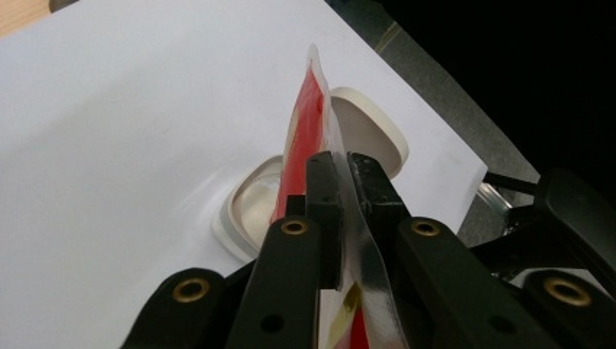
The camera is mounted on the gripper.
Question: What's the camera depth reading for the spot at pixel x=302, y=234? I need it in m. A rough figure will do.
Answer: About 0.07 m.

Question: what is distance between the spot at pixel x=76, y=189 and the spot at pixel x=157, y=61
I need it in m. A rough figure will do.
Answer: About 0.15 m.

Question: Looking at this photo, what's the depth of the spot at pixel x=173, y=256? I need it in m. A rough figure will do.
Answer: About 0.29 m.

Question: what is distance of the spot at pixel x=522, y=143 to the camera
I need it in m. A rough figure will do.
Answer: About 1.21 m.

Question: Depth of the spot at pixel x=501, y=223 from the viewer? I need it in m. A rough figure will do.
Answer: About 1.41 m.

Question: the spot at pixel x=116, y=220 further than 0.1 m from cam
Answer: Yes.

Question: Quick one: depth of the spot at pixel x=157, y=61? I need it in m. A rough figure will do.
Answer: About 0.33 m.

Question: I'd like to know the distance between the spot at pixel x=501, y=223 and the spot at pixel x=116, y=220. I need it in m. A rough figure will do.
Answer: About 1.55 m.

